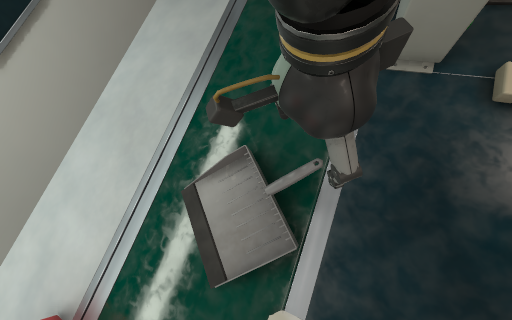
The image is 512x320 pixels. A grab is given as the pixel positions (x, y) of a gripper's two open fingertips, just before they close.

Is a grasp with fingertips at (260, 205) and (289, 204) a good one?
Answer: Yes

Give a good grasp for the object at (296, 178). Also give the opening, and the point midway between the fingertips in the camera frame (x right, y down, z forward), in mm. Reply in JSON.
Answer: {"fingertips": [[270, 213], [287, 210]], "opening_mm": 38, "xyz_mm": [50, 112, 426]}

